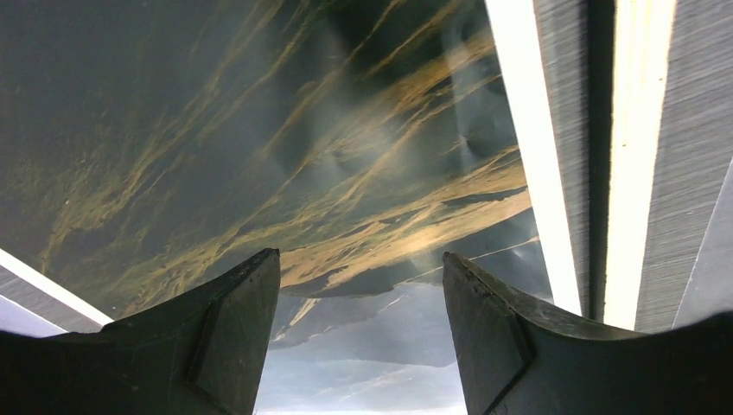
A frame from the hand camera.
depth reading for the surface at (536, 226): 17.9 cm
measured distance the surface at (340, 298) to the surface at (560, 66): 16.5 cm
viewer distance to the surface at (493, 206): 17.3 cm
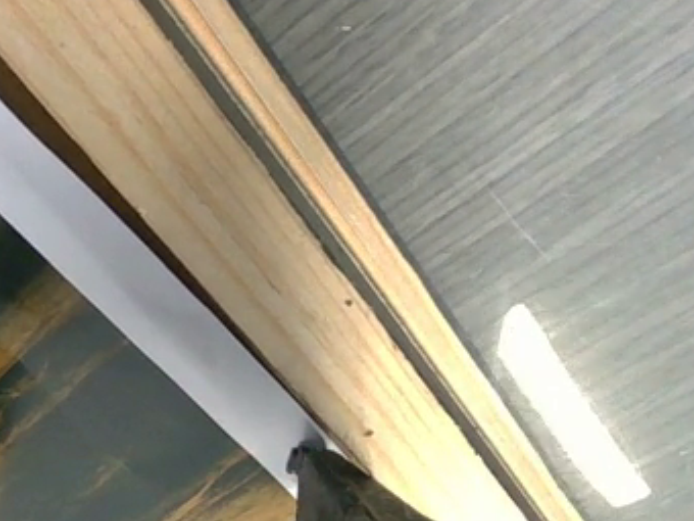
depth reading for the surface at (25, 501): 14.6 cm
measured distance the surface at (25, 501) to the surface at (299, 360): 5.7 cm
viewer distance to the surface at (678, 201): 13.2 cm
